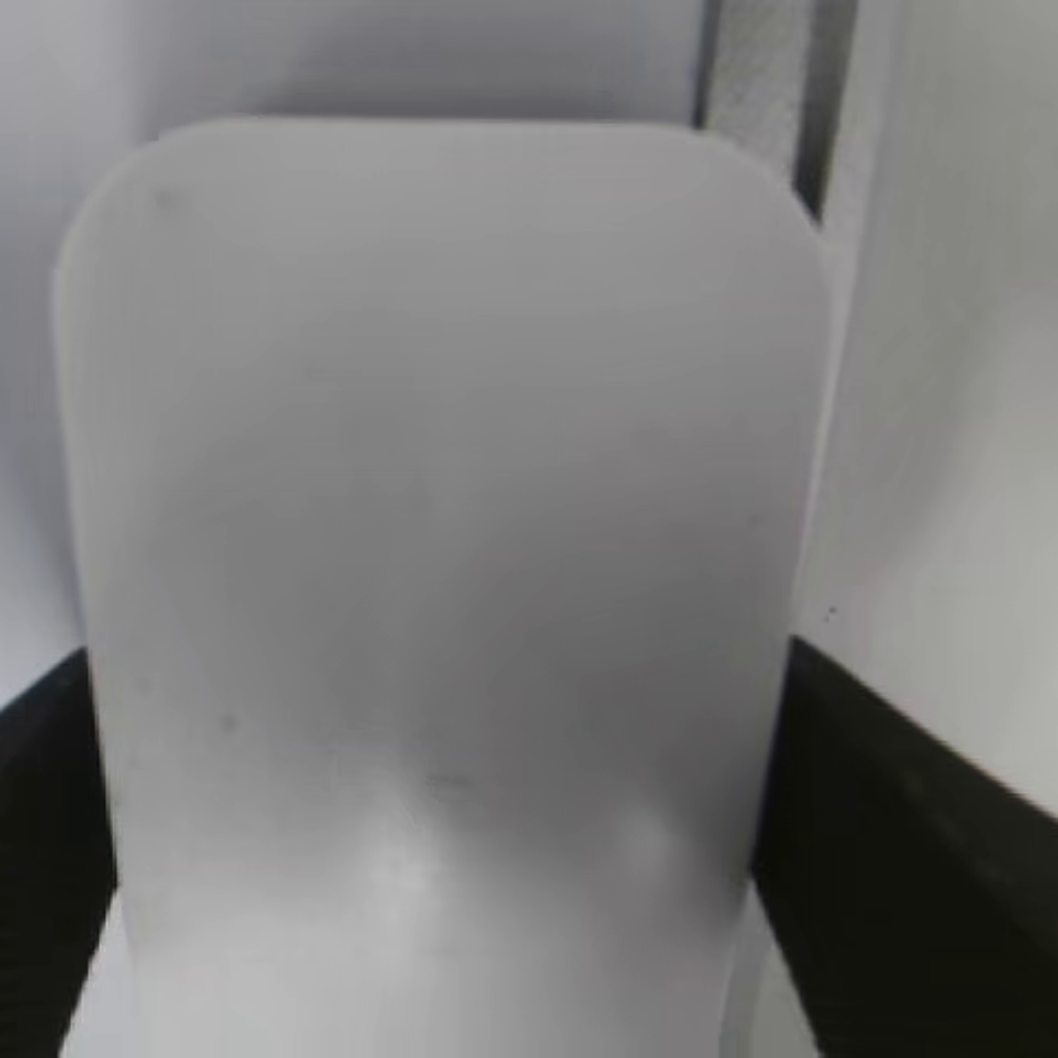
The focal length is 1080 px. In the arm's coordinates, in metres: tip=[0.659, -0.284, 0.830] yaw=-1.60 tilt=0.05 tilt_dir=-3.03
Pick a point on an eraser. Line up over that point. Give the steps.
Eraser: at (441, 574)
Spot straight below the gripper: (435, 715)
Offset right in the image ≈ 0.000 m
Offset up in the image ≈ 0.028 m
Image right, in the arm's axes = (cos(yaw), sin(yaw)) = (cos(-1.60), sin(-1.60)) = (-0.029, -1.000)
Image up, in the arm's axes = (-sin(yaw), cos(yaw)) = (1.000, -0.029)
Move = offset right × image right + offset up × image up = 0.000 × (-0.029, -1.000) + 0.028 × (1.000, -0.029) = (0.028, -0.001) m
New position = tip + move = (0.659, -0.284) + (0.028, -0.001) = (0.687, -0.285) m
Length of the move = √(0.028² + (-0.001)²) = 0.028 m
Lined up already (within 0.02 m)? 0.028 ≥ 0.02, so no
